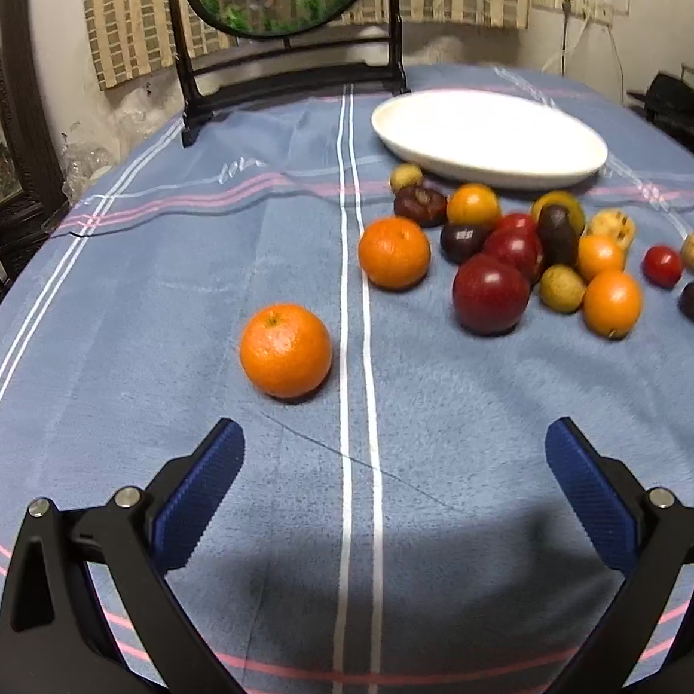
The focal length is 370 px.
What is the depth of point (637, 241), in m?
0.25
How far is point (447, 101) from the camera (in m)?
0.41
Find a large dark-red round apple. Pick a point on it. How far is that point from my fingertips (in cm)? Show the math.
Where the fingertips would meet: at (392, 410), depth ≈ 13.1 cm
Large dark-red round apple: at (491, 293), depth ≈ 17.9 cm
Forward = object depth - fingertip depth = 17.9 - 13.1 = 4.8 cm
Right of the fingertips ≈ 4.9 cm
Down from the fingertips ≈ -4.5 cm
Distance = √(forward² + right² + down²) = √(4.8² + 4.9² + (-4.5)²) = 8.2 cm
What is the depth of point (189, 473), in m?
0.07
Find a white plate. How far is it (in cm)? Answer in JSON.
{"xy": [505, 141], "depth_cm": 36.9}
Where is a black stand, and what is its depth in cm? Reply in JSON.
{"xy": [199, 106], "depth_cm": 46.8}
